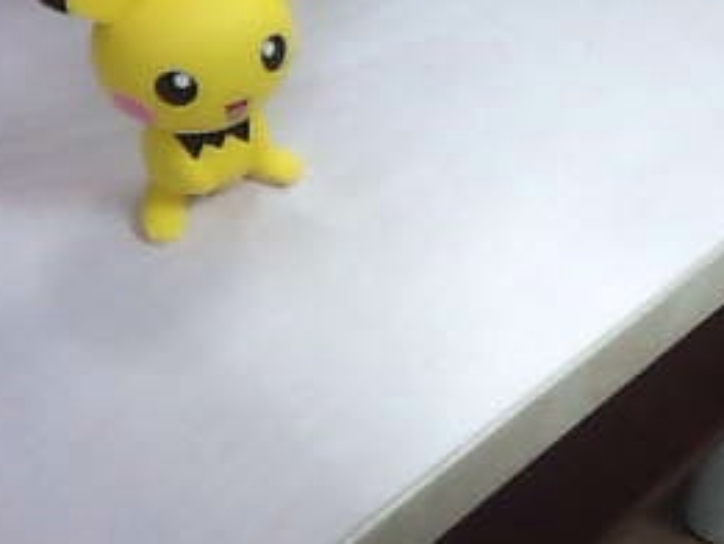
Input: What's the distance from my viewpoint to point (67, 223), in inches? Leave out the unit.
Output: 9.5
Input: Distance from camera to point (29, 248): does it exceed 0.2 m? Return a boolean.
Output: true
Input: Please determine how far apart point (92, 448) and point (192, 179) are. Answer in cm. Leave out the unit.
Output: 5.2
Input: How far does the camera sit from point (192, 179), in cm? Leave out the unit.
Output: 23.4
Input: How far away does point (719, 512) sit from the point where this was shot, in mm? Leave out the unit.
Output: 949
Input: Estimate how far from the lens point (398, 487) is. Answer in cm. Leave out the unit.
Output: 20.5
